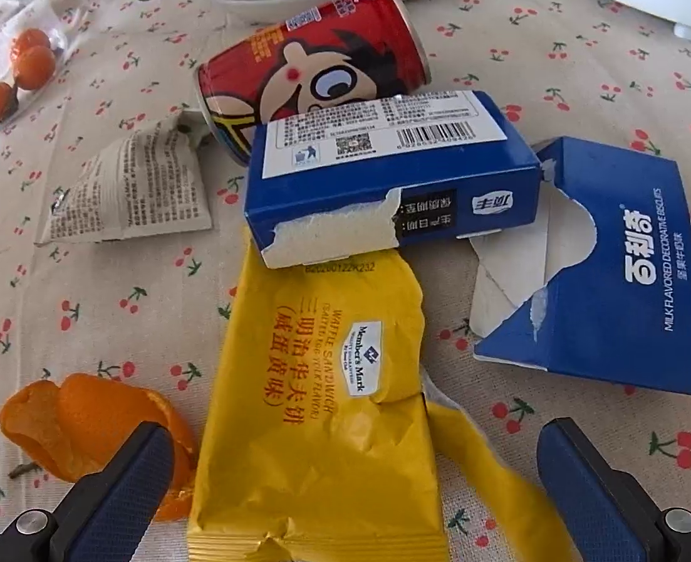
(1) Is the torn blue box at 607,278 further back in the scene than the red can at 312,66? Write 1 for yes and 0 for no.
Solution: 0
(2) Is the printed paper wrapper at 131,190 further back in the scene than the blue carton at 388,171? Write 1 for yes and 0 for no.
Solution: 1
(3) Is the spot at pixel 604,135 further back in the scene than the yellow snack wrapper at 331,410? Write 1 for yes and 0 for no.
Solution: 1
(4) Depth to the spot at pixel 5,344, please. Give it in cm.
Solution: 17.7 cm
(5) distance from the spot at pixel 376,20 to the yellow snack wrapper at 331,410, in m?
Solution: 0.134 m
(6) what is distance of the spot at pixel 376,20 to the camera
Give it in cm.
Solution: 14.9 cm
